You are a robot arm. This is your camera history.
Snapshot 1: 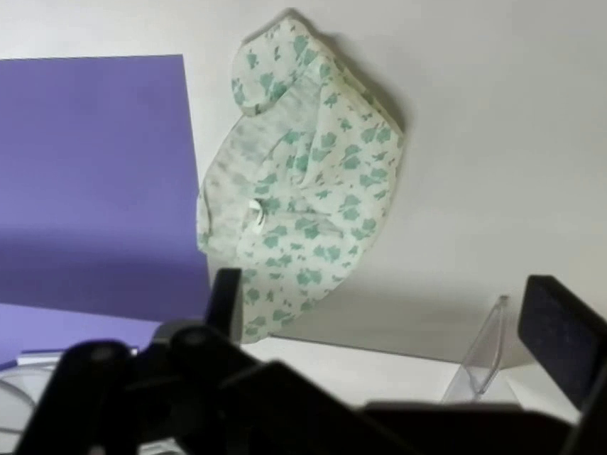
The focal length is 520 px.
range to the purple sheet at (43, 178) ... 18.2 in
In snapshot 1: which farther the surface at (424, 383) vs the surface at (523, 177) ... the surface at (424, 383)
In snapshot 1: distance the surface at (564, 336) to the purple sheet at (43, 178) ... 17.7 in
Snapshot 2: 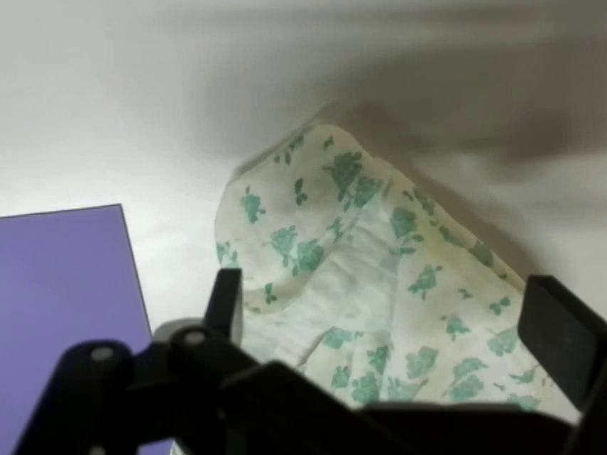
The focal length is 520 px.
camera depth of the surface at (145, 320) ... 9.5 in
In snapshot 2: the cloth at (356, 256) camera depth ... 8.5 in
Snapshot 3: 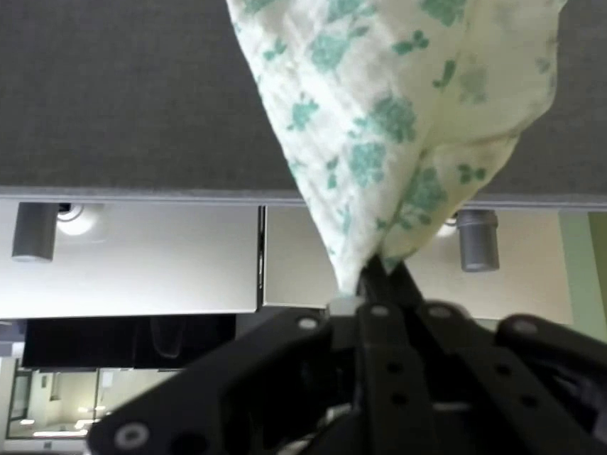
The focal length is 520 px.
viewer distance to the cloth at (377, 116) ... 5.5 in
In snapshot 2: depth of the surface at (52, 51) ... 8.0 in
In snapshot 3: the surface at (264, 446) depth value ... 4.4 in
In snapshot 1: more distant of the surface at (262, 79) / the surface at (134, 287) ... the surface at (134, 287)
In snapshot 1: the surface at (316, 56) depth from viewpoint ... 16.6 in
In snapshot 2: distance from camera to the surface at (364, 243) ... 8.4 in
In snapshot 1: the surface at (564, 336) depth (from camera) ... 5.5 in
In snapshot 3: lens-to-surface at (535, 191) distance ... 20.7 in
